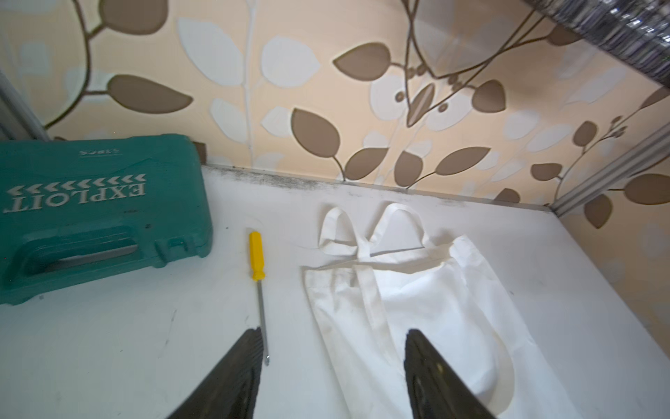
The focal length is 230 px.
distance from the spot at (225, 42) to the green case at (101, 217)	24.8 cm.
